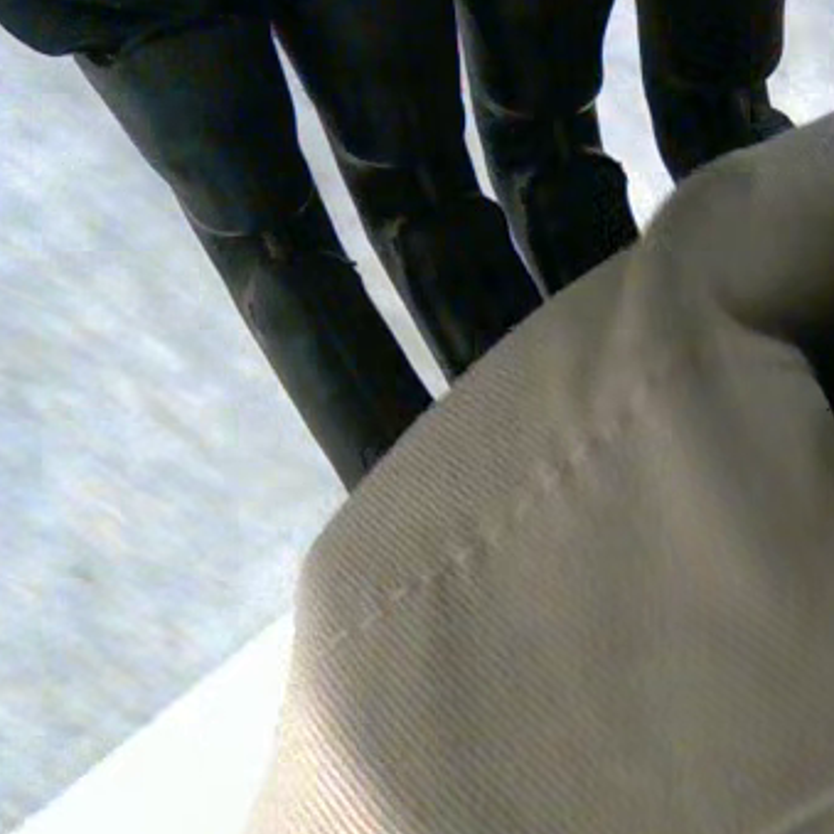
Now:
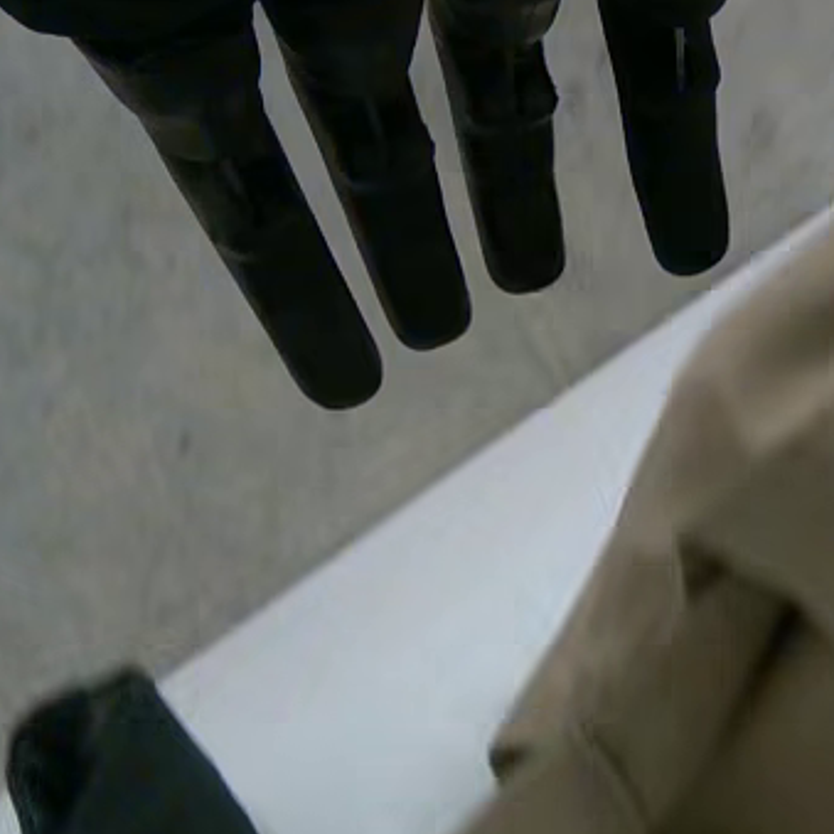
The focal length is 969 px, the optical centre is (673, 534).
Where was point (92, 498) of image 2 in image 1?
out of view
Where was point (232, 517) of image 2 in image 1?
[135, 638]
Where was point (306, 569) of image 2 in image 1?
[208, 679]
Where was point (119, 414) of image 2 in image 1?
[20, 555]
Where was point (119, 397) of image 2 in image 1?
[19, 539]
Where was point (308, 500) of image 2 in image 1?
[206, 616]
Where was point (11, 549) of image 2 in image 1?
out of view
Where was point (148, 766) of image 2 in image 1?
out of view
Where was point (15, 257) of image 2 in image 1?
out of view
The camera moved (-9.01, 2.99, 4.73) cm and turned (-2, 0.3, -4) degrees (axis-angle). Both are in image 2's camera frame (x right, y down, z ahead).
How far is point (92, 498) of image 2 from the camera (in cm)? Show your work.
Match in image 1: out of view, so can't triangulate
Estimated depth: about 51.7 cm
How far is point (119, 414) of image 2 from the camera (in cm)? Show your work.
Match in image 1: (20, 555)
Lens distortion: too large to triangulate
Estimated depth: about 51.5 cm
